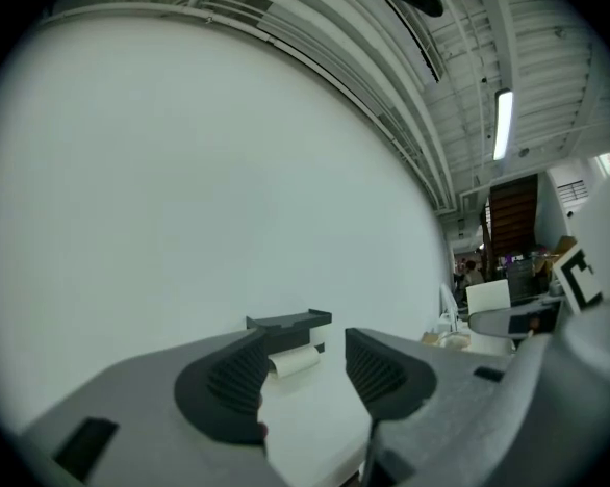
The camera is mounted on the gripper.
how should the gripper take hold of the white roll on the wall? gently, so it doesn't crumple
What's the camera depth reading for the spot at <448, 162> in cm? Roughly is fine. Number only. 182
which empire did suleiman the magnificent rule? the ottoman empire
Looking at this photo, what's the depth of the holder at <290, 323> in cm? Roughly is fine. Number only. 28
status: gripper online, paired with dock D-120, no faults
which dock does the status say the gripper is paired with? D-120
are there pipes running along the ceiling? yes, there are pipes up there.
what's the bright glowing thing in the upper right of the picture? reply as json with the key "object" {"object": "ceiling light"}
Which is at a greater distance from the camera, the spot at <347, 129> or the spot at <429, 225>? spot at <429, 225>
